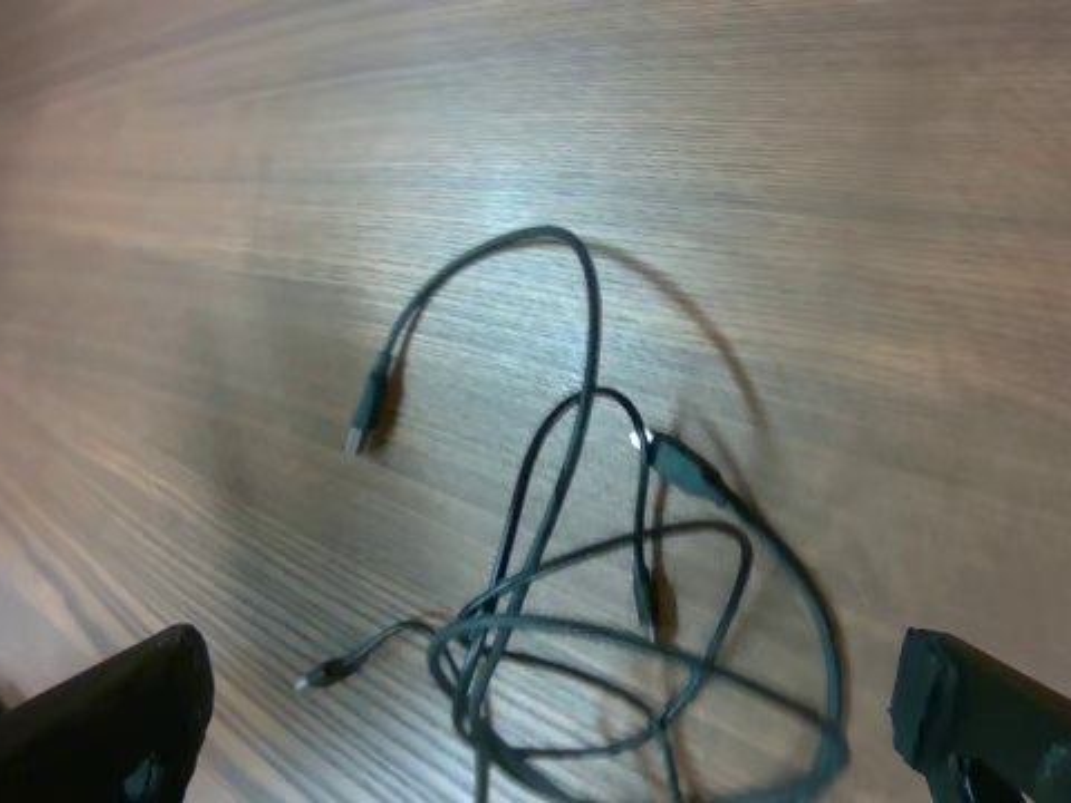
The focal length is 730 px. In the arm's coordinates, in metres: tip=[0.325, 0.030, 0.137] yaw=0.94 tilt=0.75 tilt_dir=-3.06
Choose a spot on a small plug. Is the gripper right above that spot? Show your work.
Small plug: at (375, 389)
Going straight down, the gripper lands at: (821, 563)
Error right in the picture ≈ -0.194 m
Error up in the picture ≈ 0.066 m
Picture right, in the arm's axes = (cos(yaw), sin(yaw)) = (cos(0.94), sin(0.94)) = (0.590, 0.808)
Picture up, in the arm's axes = (-sin(yaw), cos(yaw)) = (-0.808, 0.590)
Move = error right × picture right + error up × picture up = -0.194 × (0.590, 0.808) + 0.066 × (-0.808, 0.590) = (-0.168, -0.118) m
New position = tip + move = (0.325, 0.030) + (-0.168, -0.118) = (0.157, -0.088) m
Length of the move = √((-0.168)² + (-0.118)²) = 0.205 m
Lined up (within 0.02 m)? 0.205 ≥ 0.02, so no
